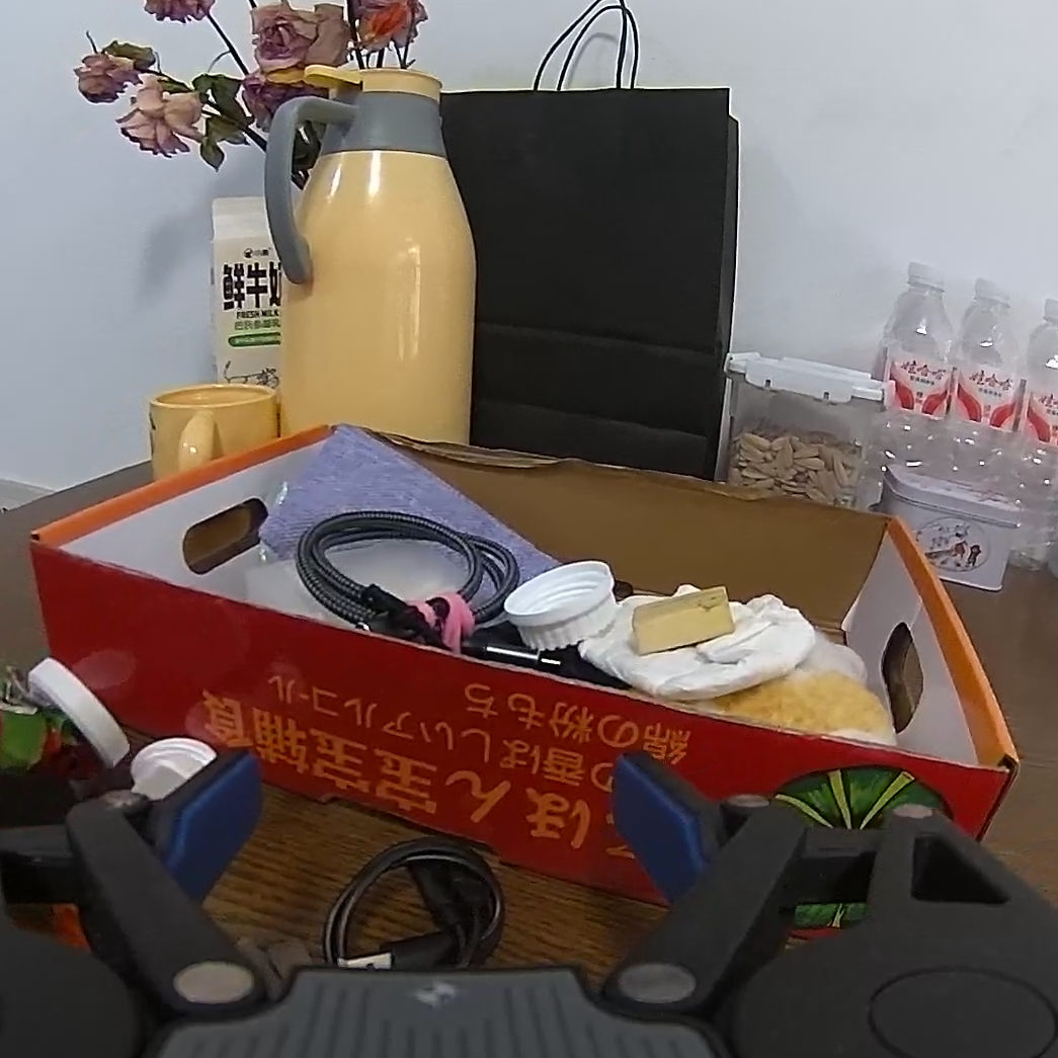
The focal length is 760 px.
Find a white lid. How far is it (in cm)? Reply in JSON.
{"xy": [564, 604], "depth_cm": 25.8}
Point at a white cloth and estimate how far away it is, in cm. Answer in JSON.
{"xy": [771, 637], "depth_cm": 21.9}
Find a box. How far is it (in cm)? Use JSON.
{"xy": [963, 526], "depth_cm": 43.9}
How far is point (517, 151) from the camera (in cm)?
52.7
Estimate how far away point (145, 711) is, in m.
0.260
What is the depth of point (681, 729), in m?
0.173
